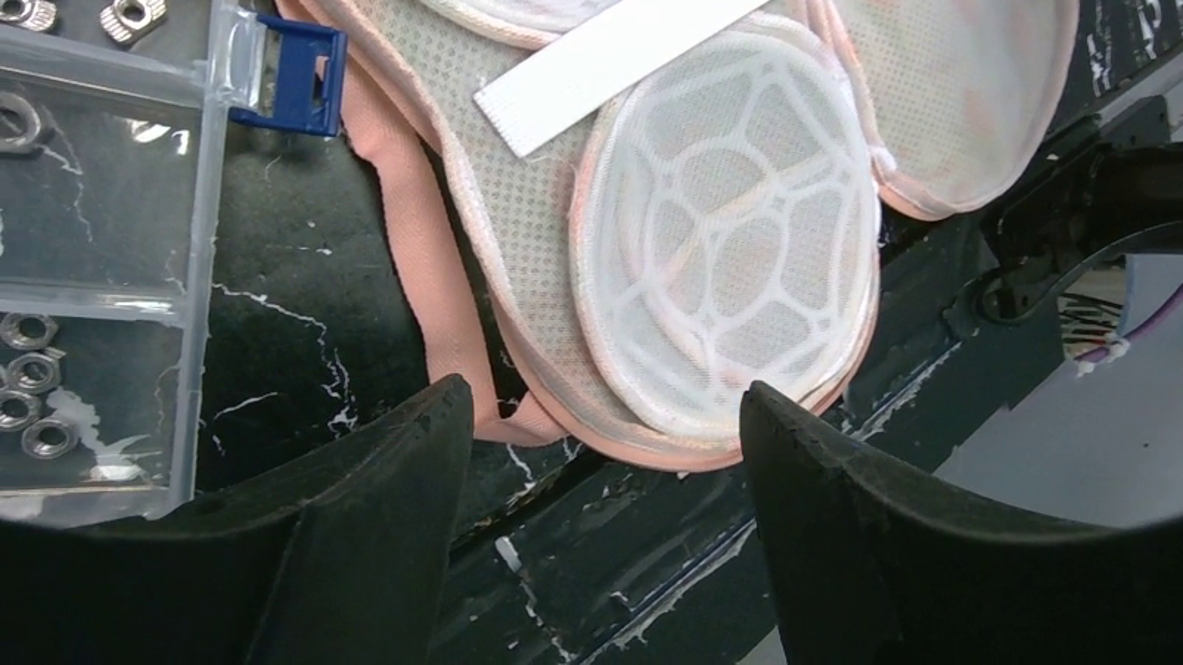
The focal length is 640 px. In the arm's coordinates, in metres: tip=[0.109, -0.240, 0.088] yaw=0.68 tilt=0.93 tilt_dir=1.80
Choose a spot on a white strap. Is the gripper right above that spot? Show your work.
White strap: at (642, 46)
Going straight down, the gripper lands at: (520, 365)
Offset right in the image ≈ 0.033 m
Offset up in the image ≈ 0.095 m
Image right, in the arm's axes = (cos(yaw), sin(yaw)) = (cos(0.68), sin(0.68)) = (0.778, 0.629)
Image up, in the arm's axes = (-sin(yaw), cos(yaw)) = (-0.629, 0.778)
Move = offset right × image right + offset up × image up = 0.033 × (0.778, 0.629) + 0.095 × (-0.629, 0.778) = (-0.034, 0.095) m
New position = tip + move = (0.109, -0.240) + (-0.034, 0.095) = (0.075, -0.145) m
Length of the move = √((-0.034)² + 0.095²) = 0.101 m
Lined up (within 0.02 m)? 0.101 ≥ 0.02, so no
